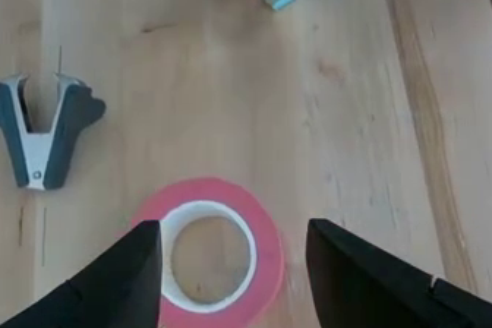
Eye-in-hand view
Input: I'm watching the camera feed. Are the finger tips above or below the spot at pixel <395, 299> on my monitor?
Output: Above
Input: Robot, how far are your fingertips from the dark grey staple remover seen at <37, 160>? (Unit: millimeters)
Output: 143 millimeters
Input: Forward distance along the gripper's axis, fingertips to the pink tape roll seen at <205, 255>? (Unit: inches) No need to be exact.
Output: 3 inches
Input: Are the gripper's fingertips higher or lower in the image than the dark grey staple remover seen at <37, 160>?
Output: Lower
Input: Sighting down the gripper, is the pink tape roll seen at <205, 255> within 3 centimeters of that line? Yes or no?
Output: No
